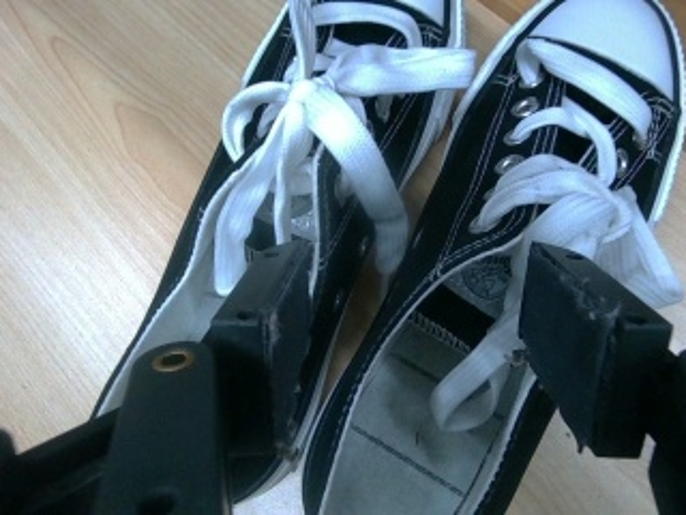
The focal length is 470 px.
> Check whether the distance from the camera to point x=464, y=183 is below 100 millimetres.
no
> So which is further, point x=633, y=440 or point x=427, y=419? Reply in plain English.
That's point x=427, y=419.
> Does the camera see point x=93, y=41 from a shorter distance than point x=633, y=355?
no
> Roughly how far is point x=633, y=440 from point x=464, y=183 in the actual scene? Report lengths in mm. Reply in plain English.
Just about 101 millimetres.
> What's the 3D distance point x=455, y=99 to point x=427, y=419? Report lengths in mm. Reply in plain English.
About 144 millimetres.
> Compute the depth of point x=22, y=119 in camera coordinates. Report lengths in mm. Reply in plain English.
It's roughly 244 millimetres from the lens.
